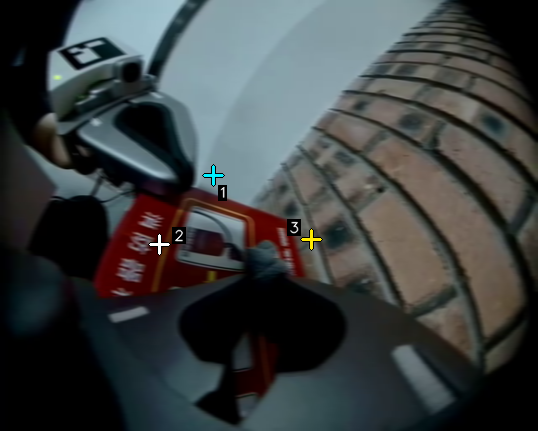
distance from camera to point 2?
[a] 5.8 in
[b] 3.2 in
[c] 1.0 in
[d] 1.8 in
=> b
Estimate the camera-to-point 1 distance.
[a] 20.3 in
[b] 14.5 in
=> b
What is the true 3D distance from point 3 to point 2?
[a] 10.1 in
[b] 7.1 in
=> b
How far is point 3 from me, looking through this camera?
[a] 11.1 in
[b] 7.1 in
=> b
